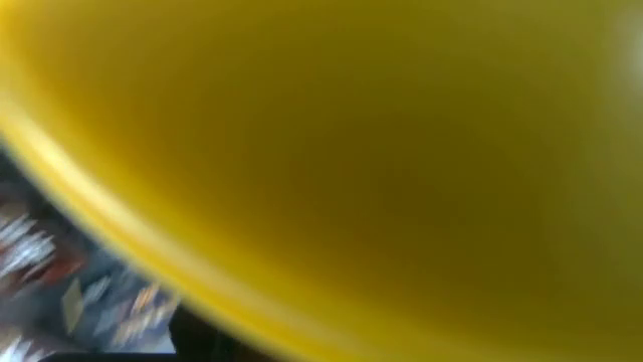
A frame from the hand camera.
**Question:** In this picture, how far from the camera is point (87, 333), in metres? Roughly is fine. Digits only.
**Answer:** 0.24

